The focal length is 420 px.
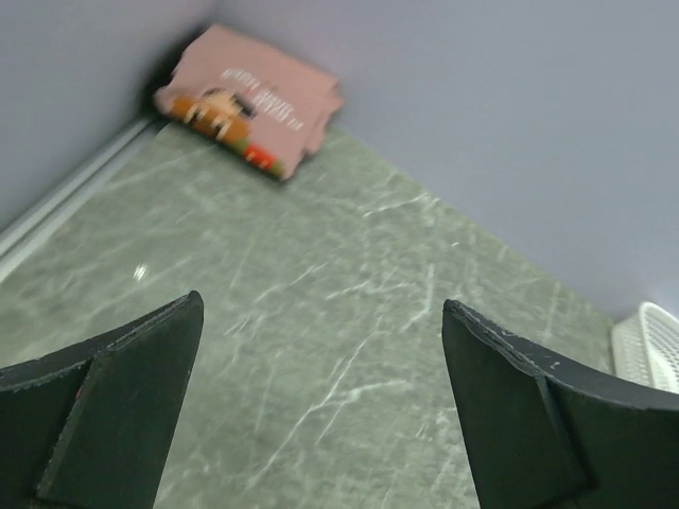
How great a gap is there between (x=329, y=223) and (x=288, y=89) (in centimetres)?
22.1

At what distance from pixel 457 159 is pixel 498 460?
706mm

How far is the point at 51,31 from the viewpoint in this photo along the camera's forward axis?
34.4 cm

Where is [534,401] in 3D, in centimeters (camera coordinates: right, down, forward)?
(3.8, 2.8, 7.9)

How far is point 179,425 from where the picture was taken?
410 mm

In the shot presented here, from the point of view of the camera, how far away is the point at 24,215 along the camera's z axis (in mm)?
440

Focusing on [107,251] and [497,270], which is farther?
[497,270]

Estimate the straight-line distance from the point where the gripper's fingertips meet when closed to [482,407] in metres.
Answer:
0.064

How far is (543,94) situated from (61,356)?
699mm

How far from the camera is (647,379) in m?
0.725

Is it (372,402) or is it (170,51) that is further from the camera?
(170,51)

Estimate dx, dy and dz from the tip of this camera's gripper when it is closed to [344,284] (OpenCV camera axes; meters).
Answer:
(0.015, 0.022, 0.447)

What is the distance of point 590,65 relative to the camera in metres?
0.573

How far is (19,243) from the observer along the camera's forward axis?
1.385 ft

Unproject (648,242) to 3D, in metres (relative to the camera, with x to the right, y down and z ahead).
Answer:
(0.567, -0.027, 0.748)

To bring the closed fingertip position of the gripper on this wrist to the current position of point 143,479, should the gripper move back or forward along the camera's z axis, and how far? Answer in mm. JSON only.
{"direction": "back", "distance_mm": 43}

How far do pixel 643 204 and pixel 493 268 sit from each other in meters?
0.265

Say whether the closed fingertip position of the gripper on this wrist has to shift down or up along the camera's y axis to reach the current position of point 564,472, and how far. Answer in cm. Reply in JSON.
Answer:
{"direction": "down", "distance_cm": 1.8}

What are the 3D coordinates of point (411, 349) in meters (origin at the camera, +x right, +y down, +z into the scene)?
(0.105, 0.133, 0.598)

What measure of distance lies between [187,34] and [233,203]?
270 millimetres

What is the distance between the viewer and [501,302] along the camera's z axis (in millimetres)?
749

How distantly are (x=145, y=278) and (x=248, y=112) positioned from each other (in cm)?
27.5

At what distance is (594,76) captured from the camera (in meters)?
0.581

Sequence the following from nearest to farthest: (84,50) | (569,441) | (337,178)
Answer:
(569,441), (84,50), (337,178)

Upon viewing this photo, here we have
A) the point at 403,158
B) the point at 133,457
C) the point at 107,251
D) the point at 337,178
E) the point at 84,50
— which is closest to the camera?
the point at 133,457

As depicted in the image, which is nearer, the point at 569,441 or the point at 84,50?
the point at 569,441

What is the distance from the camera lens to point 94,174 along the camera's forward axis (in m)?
0.503
